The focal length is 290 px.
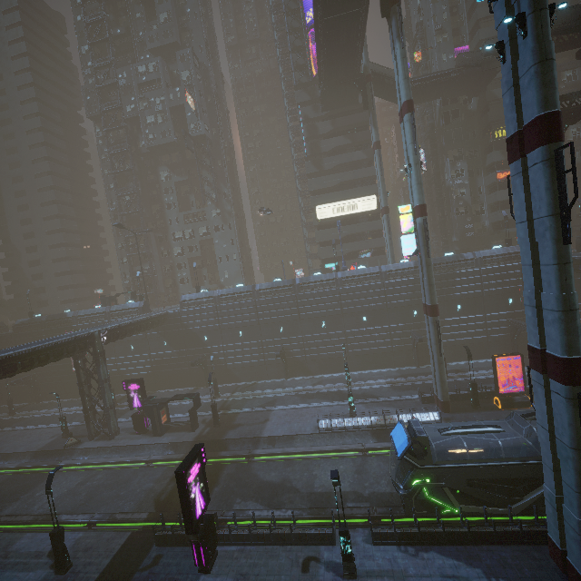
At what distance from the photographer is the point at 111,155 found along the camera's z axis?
5603cm

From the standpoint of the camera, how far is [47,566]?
56.2ft

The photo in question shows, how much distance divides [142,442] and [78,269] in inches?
1991

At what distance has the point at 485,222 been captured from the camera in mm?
48219

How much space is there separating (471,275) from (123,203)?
63.2 metres

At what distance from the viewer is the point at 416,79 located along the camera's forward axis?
4066 centimetres

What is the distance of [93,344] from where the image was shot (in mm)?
30938

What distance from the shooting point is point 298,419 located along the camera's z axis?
97.7 feet

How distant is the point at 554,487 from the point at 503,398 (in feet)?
50.9

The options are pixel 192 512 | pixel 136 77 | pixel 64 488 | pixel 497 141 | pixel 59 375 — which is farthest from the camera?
pixel 136 77

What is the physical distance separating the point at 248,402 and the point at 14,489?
898 inches

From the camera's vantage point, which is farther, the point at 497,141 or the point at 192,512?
the point at 497,141

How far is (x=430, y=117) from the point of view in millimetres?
48031

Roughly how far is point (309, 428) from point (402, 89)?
3185 cm

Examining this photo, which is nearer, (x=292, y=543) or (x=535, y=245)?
(x=535, y=245)

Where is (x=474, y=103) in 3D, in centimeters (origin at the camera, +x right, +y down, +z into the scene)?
(2970, -3029, 4694)

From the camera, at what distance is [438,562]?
1411cm

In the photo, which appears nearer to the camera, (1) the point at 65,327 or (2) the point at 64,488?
(2) the point at 64,488

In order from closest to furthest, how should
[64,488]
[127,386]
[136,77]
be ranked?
[64,488] < [127,386] < [136,77]

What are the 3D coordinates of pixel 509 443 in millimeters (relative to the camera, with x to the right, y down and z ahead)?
(13030, 9091, 17266)

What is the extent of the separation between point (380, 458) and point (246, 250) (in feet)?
157

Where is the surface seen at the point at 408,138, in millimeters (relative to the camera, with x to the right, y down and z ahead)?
(10370, -13413, 25625)

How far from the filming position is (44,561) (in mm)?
17516
